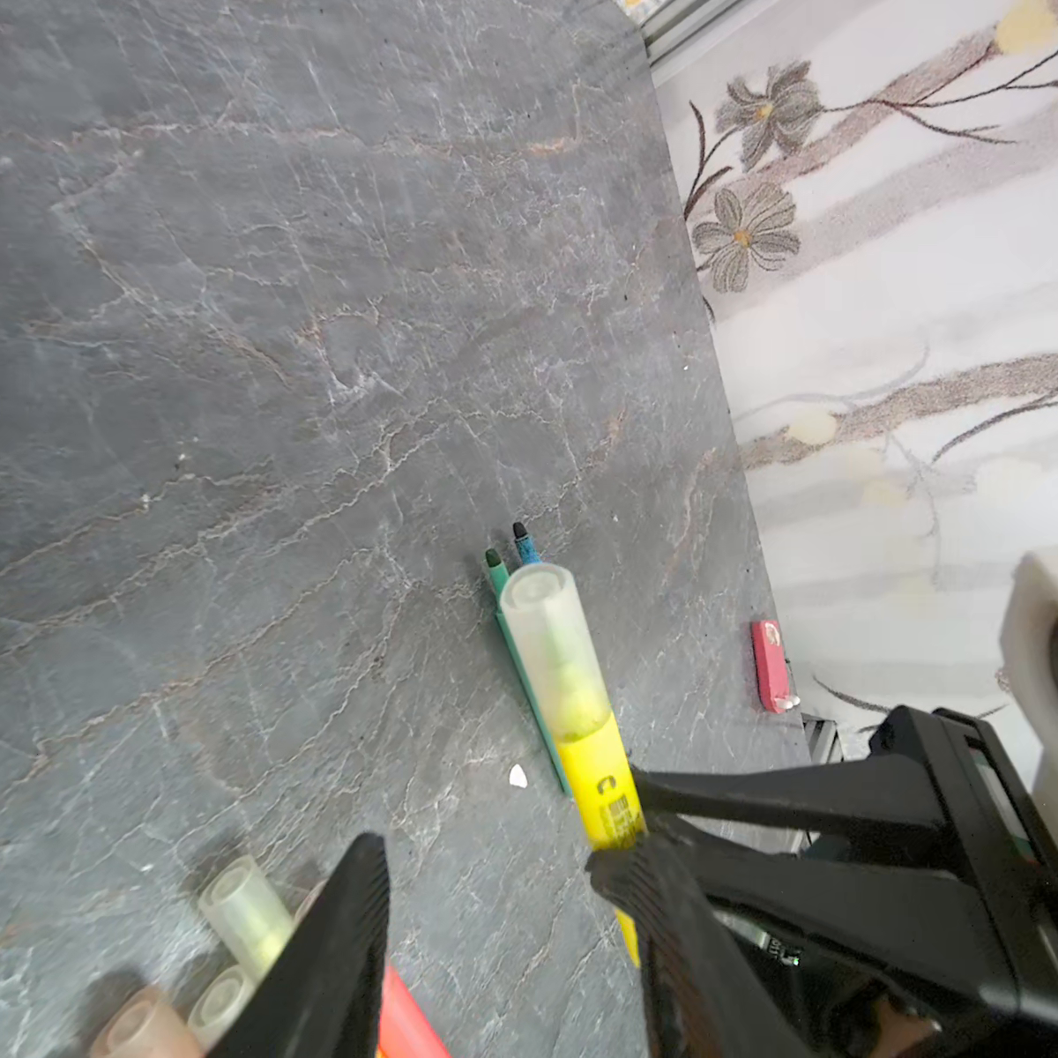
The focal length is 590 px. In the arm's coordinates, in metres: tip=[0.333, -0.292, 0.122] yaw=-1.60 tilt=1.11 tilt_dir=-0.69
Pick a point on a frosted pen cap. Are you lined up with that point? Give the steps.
Frosted pen cap: at (204, 1023)
Spot straight below the gripper: (194, 813)
Error right in the picture ~ 0.007 m
Error up in the picture ~ -0.045 m
Picture right, in the arm's axes = (cos(yaw), sin(yaw)) = (cos(-1.60), sin(-1.60)) = (-0.029, -1.000)
Picture up, in the arm's axes = (-sin(yaw), cos(yaw)) = (1.000, -0.029)
Move = error right * picture right + error up * picture up = 0.007 * (-0.029, -1.000) + (-0.045) * (1.000, -0.029) = (-0.045, -0.006) m
New position = tip + move = (0.333, -0.292) + (-0.045, -0.006) = (0.288, -0.298) m
Distance to move = sqrt((-0.045)**2 + (-0.006)**2) = 0.045 m
Lined up (within 0.02 m)? 0.045 >= 0.02, so no
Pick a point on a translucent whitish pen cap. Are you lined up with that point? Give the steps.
Translucent whitish pen cap: at (244, 912)
Spot straight below the gripper: (194, 813)
Error right in the picture ~ 0.012 m
Error up in the picture ~ -0.023 m
Picture right, in the arm's axes = (cos(yaw), sin(yaw)) = (cos(-1.60), sin(-1.60)) = (-0.029, -1.000)
Picture up, in the arm's axes = (-sin(yaw), cos(yaw)) = (1.000, -0.029)
Move = error right * picture right + error up * picture up = 0.012 * (-0.029, -1.000) + (-0.023) * (1.000, -0.029) = (-0.023, -0.011) m
New position = tip + move = (0.333, -0.292) + (-0.023, -0.011) = (0.310, -0.303) m
Distance to move = sqrt((-0.023)**2 + (-0.011)**2) = 0.025 m
Lined up (within 0.02 m)? 0.025 >= 0.02, so no
